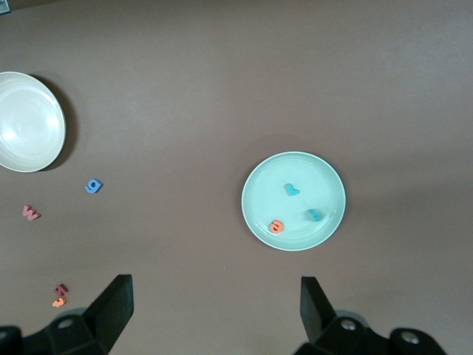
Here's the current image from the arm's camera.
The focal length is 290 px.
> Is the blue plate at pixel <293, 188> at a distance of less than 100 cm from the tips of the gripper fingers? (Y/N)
Y
